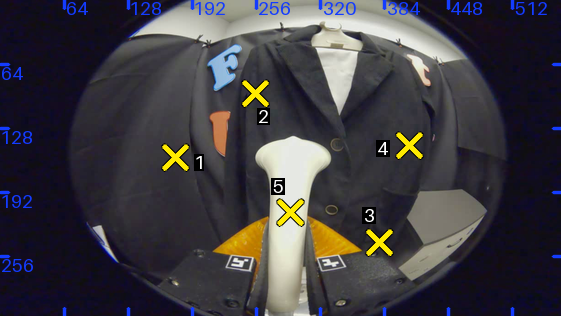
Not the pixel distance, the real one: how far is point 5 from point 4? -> ~26.0 cm.
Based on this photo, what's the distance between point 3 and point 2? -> ~44.1 cm.
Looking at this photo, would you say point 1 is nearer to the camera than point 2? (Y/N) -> N.
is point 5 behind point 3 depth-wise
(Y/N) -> N.
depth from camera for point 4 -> ~20.2 cm.
